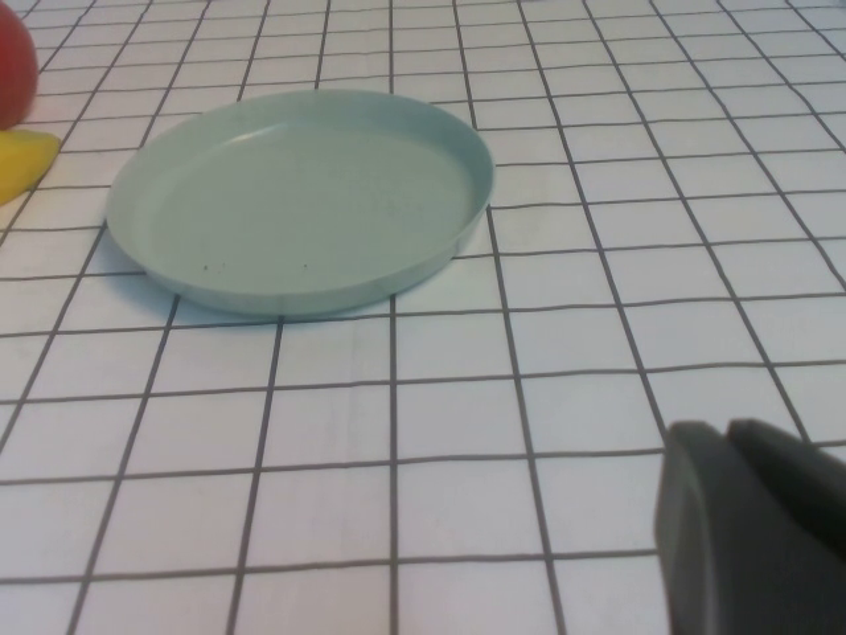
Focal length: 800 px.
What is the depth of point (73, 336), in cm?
35.6
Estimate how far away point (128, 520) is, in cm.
28.3
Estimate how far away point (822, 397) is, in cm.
31.7
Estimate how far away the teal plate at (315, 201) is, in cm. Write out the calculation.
Physical span ≈ 18.8 cm
Edges: (107, 203), (485, 203)
Apparent span = 485 − 107 = 378 px
Distance = focal length × physical span / apparent span = 800 × 18.8 / 378 = 39.8 cm
